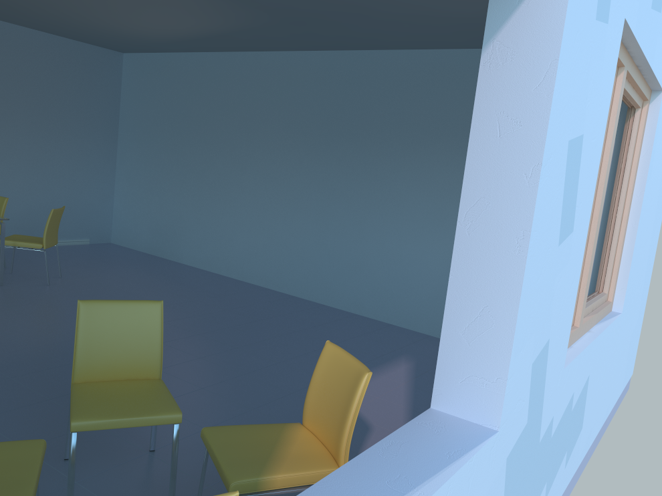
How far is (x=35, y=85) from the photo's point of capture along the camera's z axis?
681 centimetres

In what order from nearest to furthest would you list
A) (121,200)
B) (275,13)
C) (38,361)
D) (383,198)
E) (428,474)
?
(428,474) < (38,361) < (275,13) < (383,198) < (121,200)

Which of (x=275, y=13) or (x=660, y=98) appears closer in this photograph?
(x=660, y=98)

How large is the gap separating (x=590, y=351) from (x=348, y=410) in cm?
133

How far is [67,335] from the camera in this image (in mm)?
4089

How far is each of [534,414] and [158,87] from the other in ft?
21.5

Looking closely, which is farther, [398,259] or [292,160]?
[292,160]

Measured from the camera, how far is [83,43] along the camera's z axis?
721 centimetres

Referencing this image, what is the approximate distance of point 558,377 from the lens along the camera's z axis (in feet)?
7.07

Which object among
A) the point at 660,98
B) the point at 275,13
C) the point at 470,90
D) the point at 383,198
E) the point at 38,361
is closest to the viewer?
the point at 660,98

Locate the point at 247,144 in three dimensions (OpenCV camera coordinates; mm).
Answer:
(-902, -1120, 6423)

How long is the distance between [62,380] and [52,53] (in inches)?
196

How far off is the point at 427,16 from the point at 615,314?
2411 mm

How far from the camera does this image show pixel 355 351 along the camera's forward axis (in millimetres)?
4495

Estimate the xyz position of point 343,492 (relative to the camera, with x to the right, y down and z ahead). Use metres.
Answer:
(0.02, 0.49, 1.19)

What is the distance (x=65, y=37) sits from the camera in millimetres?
7012

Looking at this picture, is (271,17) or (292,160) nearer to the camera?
(271,17)

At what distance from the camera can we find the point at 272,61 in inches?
249

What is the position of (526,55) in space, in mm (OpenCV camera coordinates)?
(493, -486, 1493)

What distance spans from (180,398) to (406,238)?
8.82 ft

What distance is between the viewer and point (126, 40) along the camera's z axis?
264 inches

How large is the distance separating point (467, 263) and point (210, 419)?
1954 millimetres

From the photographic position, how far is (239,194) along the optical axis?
6533 millimetres
